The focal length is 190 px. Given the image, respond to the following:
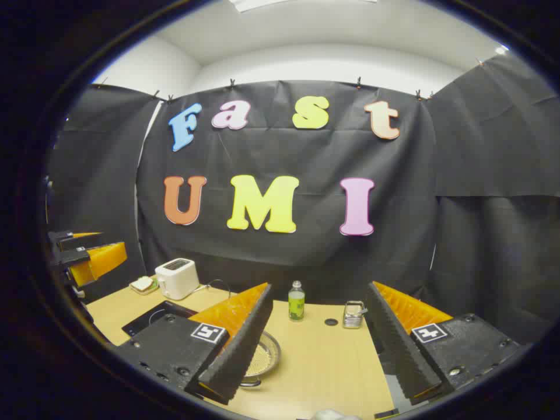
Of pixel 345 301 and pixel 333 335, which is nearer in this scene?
pixel 333 335

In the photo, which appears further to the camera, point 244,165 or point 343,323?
point 244,165

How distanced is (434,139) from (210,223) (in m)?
1.368

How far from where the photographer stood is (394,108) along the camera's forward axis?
2.659ft

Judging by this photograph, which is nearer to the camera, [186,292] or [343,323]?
[343,323]

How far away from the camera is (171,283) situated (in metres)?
0.659

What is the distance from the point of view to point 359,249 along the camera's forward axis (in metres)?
0.824

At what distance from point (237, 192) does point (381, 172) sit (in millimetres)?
735

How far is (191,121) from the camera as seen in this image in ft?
3.367

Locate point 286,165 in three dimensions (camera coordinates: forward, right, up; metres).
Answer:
(0.941, 0.026, 0.261)

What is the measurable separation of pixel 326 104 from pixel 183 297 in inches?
54.22

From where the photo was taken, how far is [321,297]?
0.856m

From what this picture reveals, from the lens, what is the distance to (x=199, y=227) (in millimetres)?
937

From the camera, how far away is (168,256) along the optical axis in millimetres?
968

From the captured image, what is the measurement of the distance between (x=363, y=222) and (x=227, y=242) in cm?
69.2

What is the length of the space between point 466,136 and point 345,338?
113.9cm

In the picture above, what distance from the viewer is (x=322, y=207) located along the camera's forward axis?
0.876 m

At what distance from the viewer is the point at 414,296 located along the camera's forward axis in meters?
0.723

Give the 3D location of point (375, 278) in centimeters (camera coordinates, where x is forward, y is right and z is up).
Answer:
(79.6, 47.4, -40.1)

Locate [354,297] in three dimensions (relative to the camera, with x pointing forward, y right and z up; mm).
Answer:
(816, 370, -522)

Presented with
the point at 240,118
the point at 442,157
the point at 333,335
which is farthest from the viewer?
the point at 240,118

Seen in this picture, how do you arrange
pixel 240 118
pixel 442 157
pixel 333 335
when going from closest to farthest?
1. pixel 333 335
2. pixel 442 157
3. pixel 240 118

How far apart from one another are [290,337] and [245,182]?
817 mm
